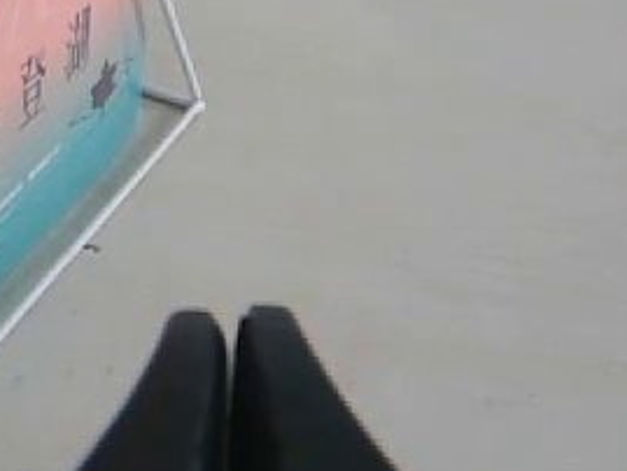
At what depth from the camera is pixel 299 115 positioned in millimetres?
411

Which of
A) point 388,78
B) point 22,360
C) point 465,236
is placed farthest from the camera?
point 388,78

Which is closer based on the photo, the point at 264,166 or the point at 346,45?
the point at 264,166

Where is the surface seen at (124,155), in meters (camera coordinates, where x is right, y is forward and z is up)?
(-0.064, 0.384, 0.027)

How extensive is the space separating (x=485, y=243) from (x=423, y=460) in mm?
88

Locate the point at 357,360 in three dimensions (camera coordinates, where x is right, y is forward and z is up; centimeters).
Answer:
(1.2, 32.8, -3.4)

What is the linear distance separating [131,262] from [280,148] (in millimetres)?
75

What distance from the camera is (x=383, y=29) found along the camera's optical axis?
45.9 centimetres

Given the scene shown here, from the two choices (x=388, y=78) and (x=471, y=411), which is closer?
(x=471, y=411)

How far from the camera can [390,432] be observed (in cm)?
31.1

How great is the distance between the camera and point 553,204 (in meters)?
0.387

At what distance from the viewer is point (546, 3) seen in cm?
48.8

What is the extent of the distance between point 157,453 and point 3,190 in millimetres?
246

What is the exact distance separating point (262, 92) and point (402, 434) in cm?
15.6

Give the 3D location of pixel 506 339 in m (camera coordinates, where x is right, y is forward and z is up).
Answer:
(0.055, 0.340, -0.029)

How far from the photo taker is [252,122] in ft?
1.327

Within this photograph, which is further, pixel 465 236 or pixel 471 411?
pixel 465 236

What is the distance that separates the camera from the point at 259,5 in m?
0.464

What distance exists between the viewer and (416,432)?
0.312 meters

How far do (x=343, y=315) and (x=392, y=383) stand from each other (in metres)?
0.027

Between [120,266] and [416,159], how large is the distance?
4.46 inches

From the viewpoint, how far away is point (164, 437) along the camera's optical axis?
0.091 metres

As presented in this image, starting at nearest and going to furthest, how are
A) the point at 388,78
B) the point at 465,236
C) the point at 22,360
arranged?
1. the point at 22,360
2. the point at 465,236
3. the point at 388,78
